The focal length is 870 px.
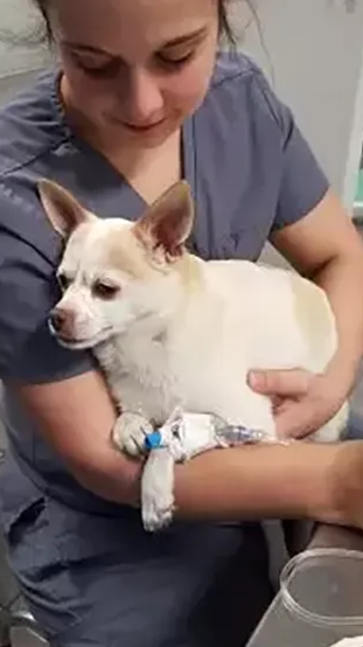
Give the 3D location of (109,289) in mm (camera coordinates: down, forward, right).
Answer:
(-26, 648, -54)

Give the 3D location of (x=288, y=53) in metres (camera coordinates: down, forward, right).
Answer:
(-0.73, 2.33, 0.29)

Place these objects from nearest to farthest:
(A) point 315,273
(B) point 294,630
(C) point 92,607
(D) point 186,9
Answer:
1. (B) point 294,630
2. (D) point 186,9
3. (C) point 92,607
4. (A) point 315,273

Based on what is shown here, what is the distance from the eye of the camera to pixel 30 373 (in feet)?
2.26

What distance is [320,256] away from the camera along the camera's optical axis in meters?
0.90

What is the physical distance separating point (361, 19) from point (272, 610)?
1.92m

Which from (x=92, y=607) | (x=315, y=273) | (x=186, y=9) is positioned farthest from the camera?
(x=315, y=273)

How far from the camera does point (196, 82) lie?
26.7 inches

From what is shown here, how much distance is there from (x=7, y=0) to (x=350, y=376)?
13.0 ft

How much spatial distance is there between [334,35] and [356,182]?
472 mm

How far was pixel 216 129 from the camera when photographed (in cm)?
81

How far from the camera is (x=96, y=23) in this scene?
61cm

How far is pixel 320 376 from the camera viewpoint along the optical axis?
2.57ft

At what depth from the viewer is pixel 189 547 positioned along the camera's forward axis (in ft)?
2.55

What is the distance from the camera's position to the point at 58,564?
787 mm

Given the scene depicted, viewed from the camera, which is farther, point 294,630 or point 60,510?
point 60,510

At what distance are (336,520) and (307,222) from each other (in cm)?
36

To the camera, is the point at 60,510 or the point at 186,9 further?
the point at 60,510

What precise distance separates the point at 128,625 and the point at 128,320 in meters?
0.27

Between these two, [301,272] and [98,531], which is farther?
[301,272]

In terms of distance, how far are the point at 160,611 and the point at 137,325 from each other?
0.82 feet

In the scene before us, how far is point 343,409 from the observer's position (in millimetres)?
850

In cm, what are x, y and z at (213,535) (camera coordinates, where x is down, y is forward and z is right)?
(19, 79, 3)
